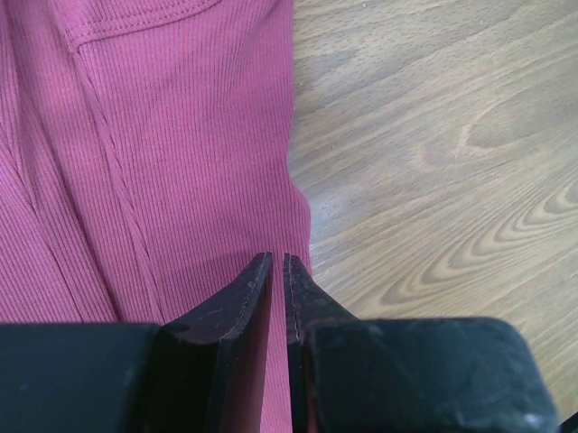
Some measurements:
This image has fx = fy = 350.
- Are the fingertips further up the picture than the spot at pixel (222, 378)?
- Yes.
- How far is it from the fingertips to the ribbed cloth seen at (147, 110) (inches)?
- About 3.2in.
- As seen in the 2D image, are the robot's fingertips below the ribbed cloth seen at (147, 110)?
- Yes.
